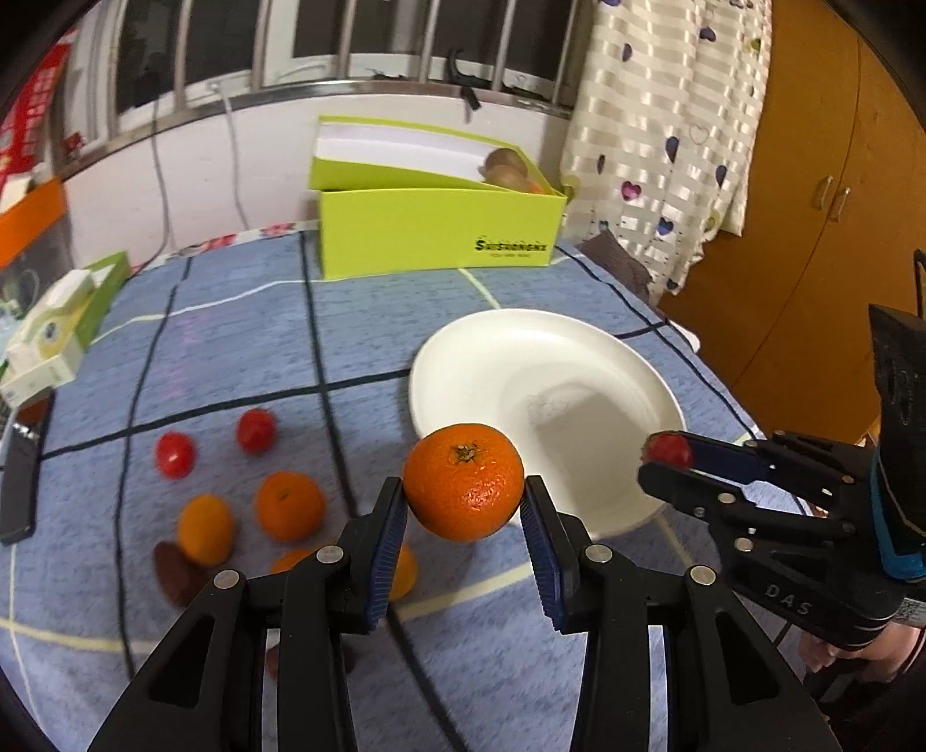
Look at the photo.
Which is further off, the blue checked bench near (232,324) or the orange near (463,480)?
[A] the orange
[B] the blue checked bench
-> [B]
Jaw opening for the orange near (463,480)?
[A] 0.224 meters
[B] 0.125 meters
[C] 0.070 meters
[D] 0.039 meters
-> [D]
